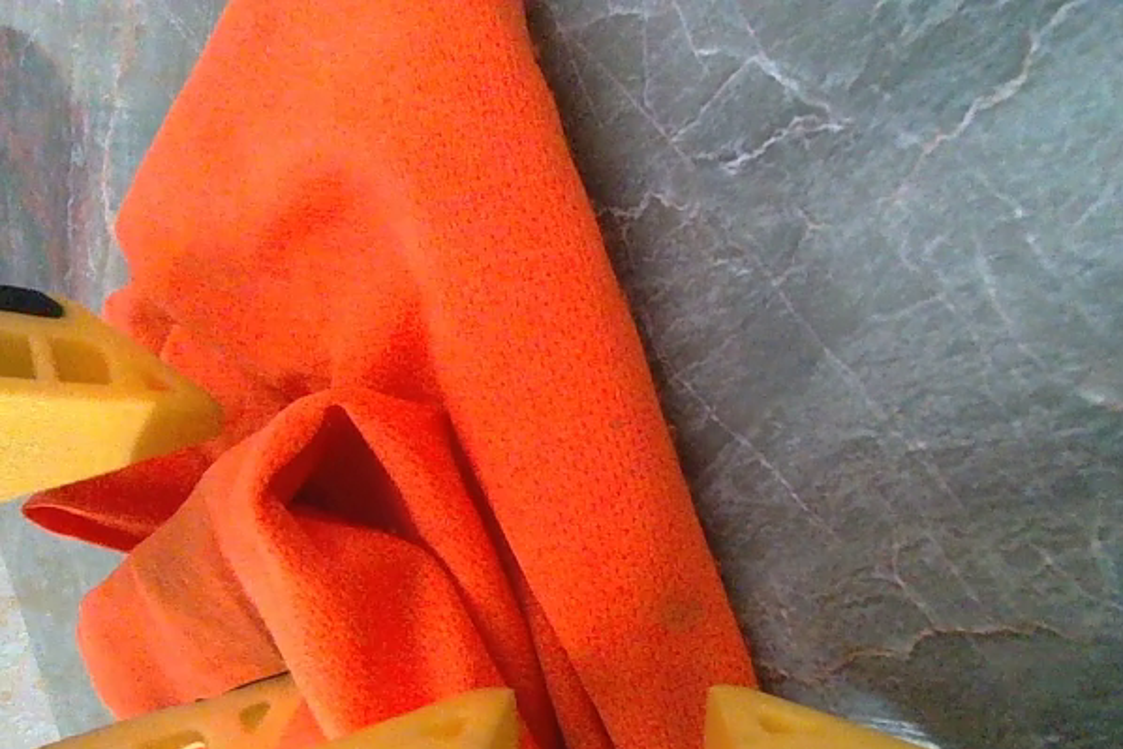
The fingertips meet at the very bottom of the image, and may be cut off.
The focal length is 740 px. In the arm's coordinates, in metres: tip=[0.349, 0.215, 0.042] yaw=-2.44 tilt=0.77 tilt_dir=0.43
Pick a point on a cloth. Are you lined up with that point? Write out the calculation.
Cloth: pixel (432, 282)
Where the gripper would land if it went straight down: (650, 694)
Error right in the image ≈ -0.036 m
Error up in the image ≈ 0.053 m
Image right, in the arm's axes = (cos(yaw), sin(yaw)) = (cos(-2.44), sin(-2.44)) = (-0.764, -0.645)
Image up, in the arm's axes = (-sin(yaw), cos(yaw)) = (0.645, -0.764)
Move = error right × image right + error up × image up = -0.036 × (-0.764, -0.645) + 0.053 × (0.645, -0.764) = (0.062, -0.017) m
New position = tip + move = (0.349, 0.215) + (0.062, -0.017) = (0.411, 0.198) m
Distance to move = √(0.062² + (-0.017)²) = 0.064 m
Lined up (within 0.02 m)? 0.064 ≥ 0.02, so no
